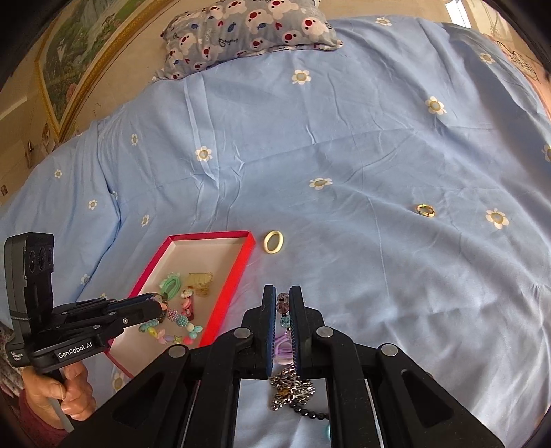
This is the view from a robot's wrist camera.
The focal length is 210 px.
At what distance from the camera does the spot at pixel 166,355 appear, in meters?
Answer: 0.061 m.
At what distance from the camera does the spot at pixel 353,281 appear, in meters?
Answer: 0.237 m.
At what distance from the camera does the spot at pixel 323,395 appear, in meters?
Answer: 0.153 m.
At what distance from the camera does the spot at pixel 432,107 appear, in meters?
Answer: 0.304 m.
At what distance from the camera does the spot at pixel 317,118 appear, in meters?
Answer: 0.434 m.
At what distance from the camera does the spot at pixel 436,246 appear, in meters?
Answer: 0.210 m.
